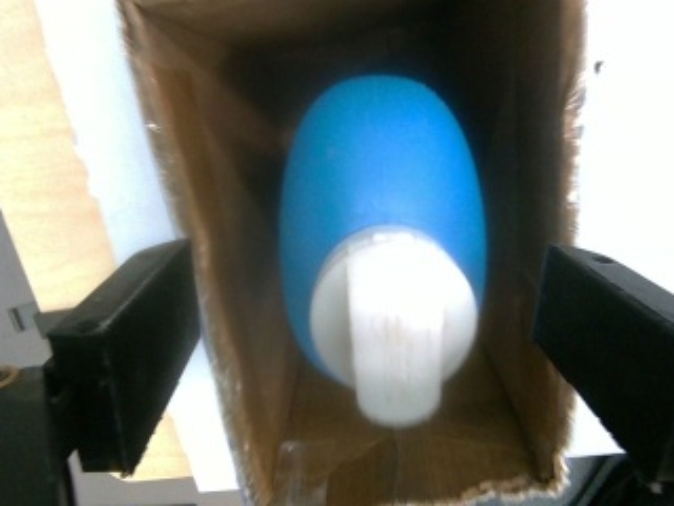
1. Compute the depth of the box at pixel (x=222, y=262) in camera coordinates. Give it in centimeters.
13.1 cm
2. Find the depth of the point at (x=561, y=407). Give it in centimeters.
12.6 cm
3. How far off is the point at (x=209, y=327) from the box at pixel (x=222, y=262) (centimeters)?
1.9 cm
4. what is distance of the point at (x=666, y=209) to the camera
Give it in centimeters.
27.1 cm
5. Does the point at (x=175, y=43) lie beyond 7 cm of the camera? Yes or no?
yes
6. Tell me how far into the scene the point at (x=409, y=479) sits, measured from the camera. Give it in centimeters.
15.0 cm
